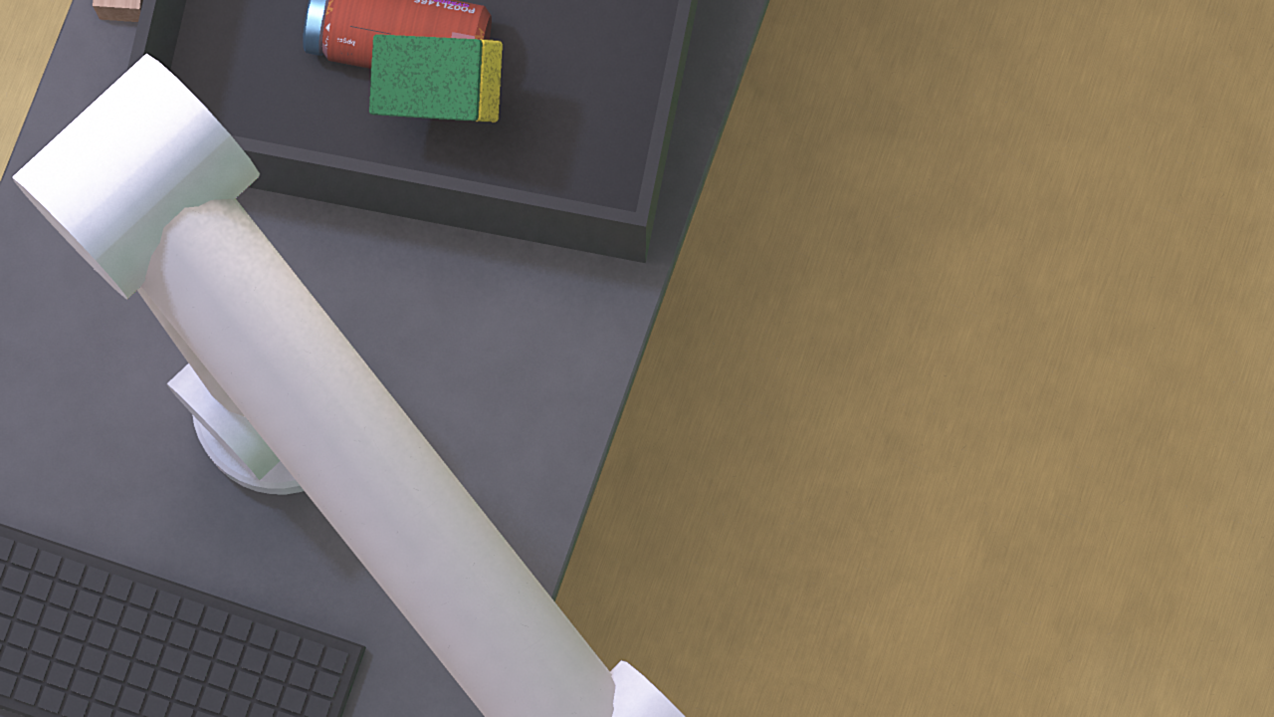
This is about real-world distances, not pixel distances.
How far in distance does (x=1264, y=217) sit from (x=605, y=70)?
0.912m

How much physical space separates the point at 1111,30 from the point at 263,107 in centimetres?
103.3

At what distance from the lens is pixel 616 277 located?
270.0cm

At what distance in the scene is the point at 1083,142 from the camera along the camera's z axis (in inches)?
133.85

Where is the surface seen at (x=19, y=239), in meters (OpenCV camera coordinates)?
(-0.475, -0.091, 2.706)

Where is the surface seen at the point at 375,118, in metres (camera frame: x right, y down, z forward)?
(-0.202, -0.186, 2.722)

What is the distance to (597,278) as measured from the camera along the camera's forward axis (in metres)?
2.700

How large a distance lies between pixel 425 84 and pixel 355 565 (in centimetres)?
36.6

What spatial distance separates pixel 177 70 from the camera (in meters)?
2.729

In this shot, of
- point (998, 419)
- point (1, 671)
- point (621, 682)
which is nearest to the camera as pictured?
point (621, 682)

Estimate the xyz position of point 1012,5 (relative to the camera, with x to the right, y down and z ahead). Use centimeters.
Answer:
(36.6, -34.3, 342.7)

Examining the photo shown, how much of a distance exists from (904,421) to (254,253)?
136.9 centimetres

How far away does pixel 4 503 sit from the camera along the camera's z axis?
2.665 meters

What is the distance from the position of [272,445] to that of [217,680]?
56.7 cm

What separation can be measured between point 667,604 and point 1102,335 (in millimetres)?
490

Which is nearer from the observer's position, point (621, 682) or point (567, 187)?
point (621, 682)

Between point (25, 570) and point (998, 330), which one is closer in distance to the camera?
point (25, 570)

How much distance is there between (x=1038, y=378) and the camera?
11.004ft

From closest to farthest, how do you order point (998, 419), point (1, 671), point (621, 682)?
point (621, 682) < point (1, 671) < point (998, 419)

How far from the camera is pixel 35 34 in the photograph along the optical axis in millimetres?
3421

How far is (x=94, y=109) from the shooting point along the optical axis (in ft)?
6.770

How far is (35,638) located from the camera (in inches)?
103.58

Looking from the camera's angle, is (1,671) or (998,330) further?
(998,330)
